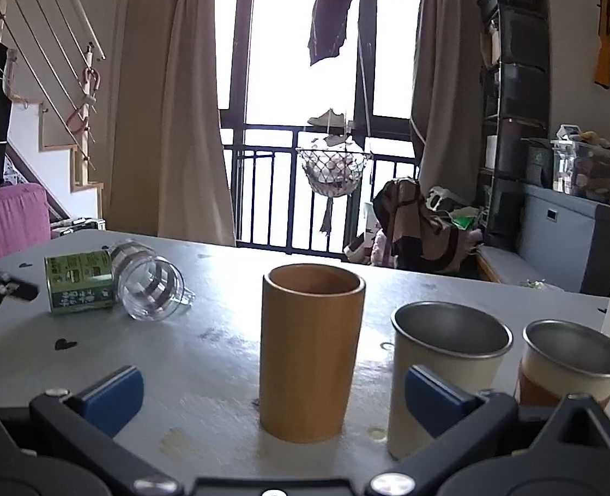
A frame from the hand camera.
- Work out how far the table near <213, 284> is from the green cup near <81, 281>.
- 20.5 cm.
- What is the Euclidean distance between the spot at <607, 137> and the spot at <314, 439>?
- 208.5 cm.
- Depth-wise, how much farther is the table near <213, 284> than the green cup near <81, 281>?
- 16.4 cm.
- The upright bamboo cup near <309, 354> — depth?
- 25.1 cm.
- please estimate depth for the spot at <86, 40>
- 181.8 cm.
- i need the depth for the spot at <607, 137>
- 154.5 cm.
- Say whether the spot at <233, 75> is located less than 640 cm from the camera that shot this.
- Yes.
